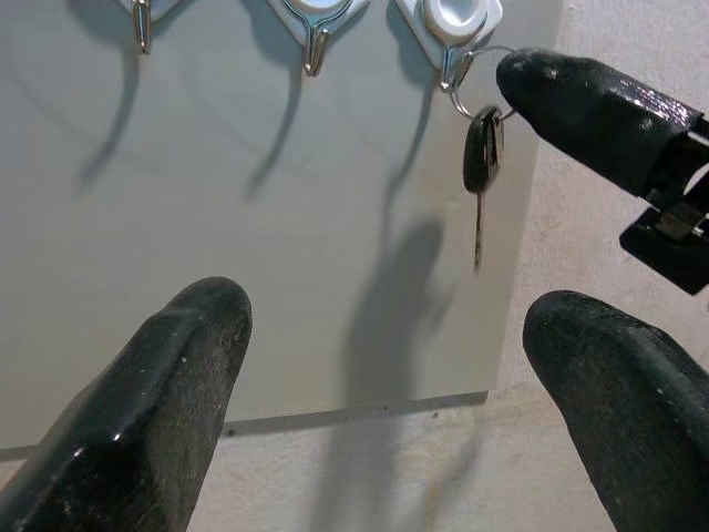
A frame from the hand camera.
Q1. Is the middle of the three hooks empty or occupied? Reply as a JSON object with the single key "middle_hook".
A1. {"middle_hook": "empty"}

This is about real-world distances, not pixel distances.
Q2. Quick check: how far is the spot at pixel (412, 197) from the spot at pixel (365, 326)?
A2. 7.1 centimetres.

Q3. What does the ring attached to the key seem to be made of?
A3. The ring seems to be made of metal.

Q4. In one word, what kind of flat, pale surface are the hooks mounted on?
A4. Panel

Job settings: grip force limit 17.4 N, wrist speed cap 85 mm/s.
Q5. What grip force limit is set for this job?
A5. 17.4 N

